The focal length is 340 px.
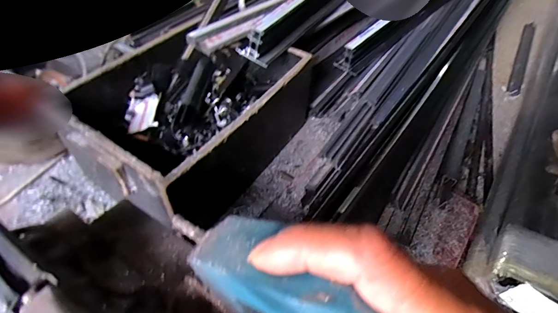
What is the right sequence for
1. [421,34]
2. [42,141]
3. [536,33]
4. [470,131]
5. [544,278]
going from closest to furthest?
[544,278] → [42,141] → [470,131] → [421,34] → [536,33]

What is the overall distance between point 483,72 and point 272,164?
0.687 metres

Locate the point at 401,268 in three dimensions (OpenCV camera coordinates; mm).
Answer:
(44, 40, 121)

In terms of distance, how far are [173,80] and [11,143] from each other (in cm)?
33.0

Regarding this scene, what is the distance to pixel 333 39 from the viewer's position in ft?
3.127

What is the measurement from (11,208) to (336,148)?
636 millimetres

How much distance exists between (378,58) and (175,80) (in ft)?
1.718

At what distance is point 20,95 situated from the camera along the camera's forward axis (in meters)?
0.690

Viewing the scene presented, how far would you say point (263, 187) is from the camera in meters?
0.703

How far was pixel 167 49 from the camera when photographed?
0.682m

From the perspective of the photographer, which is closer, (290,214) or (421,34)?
(290,214)

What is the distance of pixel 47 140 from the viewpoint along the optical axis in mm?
711

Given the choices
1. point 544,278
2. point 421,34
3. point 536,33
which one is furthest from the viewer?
point 536,33

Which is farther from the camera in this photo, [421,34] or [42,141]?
[421,34]

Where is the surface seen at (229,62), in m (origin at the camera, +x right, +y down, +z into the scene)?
(-0.120, -0.226, 0.816)

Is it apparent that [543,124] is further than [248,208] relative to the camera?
Yes

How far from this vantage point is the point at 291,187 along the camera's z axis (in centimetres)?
67.7

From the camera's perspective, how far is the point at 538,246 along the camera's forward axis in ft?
1.734

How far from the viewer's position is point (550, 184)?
0.640 m

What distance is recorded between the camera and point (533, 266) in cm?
50.6

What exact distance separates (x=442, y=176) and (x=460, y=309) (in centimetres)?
61.2

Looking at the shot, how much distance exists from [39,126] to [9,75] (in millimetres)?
115

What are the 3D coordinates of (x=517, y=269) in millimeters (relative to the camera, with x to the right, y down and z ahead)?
(355, 168, 504)
